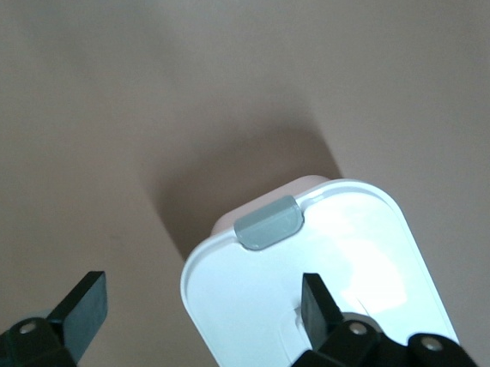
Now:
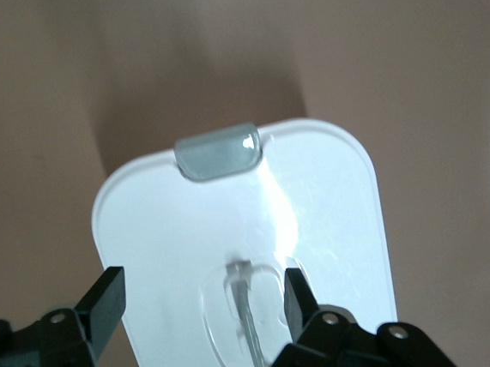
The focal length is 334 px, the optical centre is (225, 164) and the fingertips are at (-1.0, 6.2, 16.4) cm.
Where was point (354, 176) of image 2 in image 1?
[385, 219]
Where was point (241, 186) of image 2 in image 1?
[293, 246]
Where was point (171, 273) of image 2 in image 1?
[251, 324]
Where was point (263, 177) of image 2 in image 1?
[310, 235]
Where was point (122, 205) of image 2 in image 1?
[202, 281]
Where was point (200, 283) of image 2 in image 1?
[277, 327]
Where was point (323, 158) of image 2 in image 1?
[355, 210]
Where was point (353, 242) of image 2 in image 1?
[396, 272]
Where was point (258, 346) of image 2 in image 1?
out of view
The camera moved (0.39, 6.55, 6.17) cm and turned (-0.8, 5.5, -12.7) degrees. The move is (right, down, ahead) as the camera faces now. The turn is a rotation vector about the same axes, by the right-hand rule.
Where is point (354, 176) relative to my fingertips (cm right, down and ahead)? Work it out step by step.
Match in image 1: (385, 219)
Lens distortion: small
Corrected for the turn = (385, 219) rotated by (0.8, -5.5, 12.7) degrees = (332, 241)
Parallax in y = 241 - 176 = 65 px
Pixels from centre = 241 - 164 = 77 px
Depth = (focal length * move down - pixels from centre * move ahead) / parallax = (334 * 6.55 - 77 * 6.17) / 65 = (2187.7 - 475.09) / 65 = 1712.61 / 65 = 26.3 cm
Right of the camera ≈ 10.3 cm
Down from the camera ≈ 0.9 cm
From the fingertips = (right, down, depth) - fingertips = (10.3, 0.9, 26.3) - (-1.0, 6.2, 16.4) = (11.3, -5.3, 9.9) cm
Is that point where the fingertips would close? no
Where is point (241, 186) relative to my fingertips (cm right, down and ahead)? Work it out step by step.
Match in image 1: (293, 246)
Lens distortion: small
Corrected for the turn = (293, 246) rotated by (0.8, -5.5, 12.7) degrees = (241, 249)
Parallax in y = 249 - 186 = 63 px
Pixels from centre = 249 - 164 = 85 px
Depth = (focal length * move down - pixels from centre * move ahead) / parallax = (334 * 6.55 - 85 * 6.17) / 63 = (2187.7 - 524.45) / 63 = 1663.25 / 63 = 26.4 cm
Right of the camera = (x - centre x) * depth / focal length = (241 - 225) * 26.4 / 334 = 1.3 cm
Down from the camera = (y - centre y) * depth / focal length = (186 - 164) * 26.4 / 334 = 1.7 cm
From the fingertips = (right, down, depth) - fingertips = (1.3, 1.7, 26.4) - (-1.0, 6.2, 16.4) = (2.3, -4.5, 10.0) cm
Is that point where the fingertips would close? no
